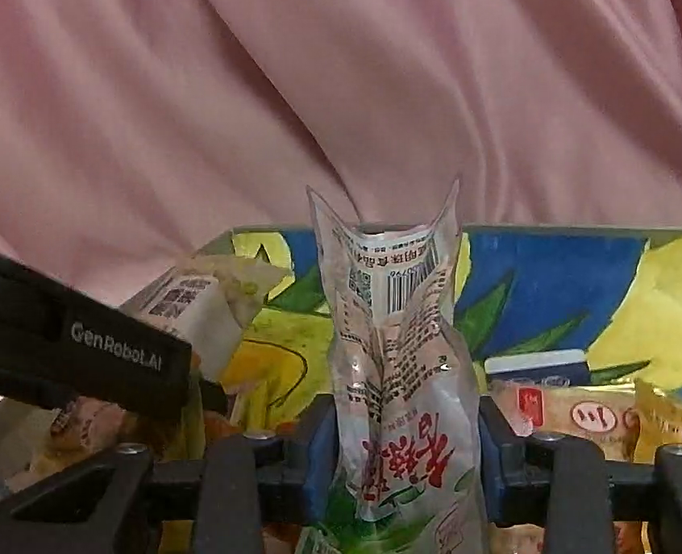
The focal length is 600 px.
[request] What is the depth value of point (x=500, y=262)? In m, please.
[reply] around 0.323 metres
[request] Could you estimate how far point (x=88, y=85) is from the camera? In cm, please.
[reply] around 40.0 centimetres
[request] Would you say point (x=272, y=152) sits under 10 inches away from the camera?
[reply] no
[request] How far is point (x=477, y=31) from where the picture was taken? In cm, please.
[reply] around 34.5 centimetres
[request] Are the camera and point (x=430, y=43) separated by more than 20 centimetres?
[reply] yes
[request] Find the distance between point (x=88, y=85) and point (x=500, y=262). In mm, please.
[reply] around 315 millimetres
